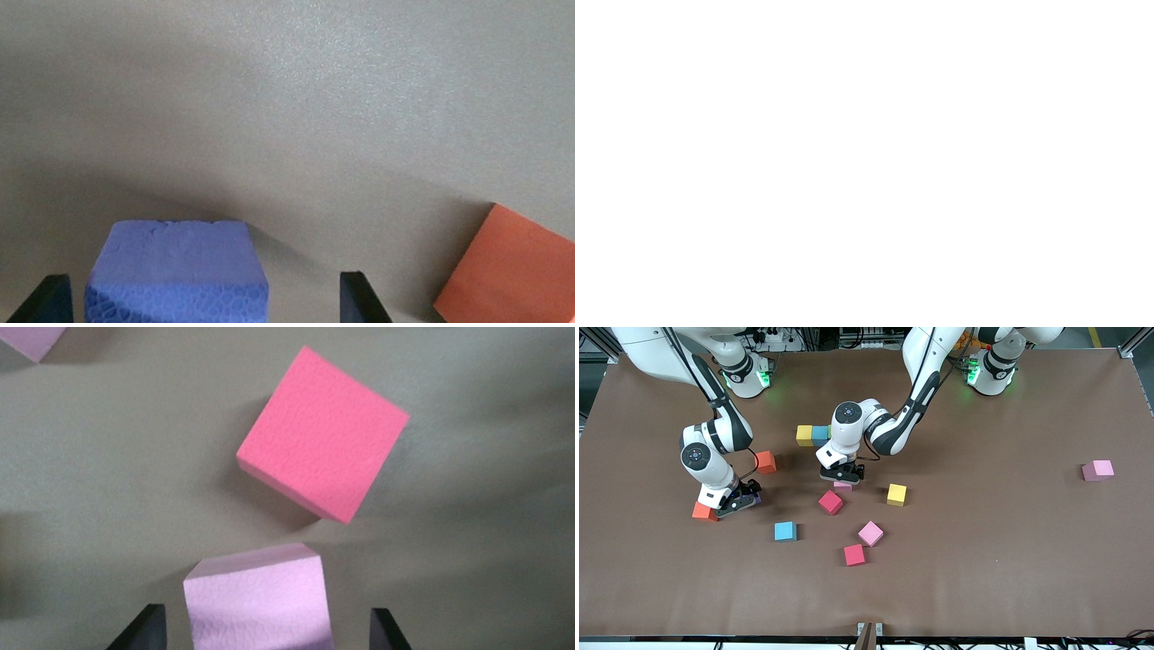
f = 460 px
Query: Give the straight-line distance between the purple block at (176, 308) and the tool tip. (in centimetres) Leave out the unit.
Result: 1.9
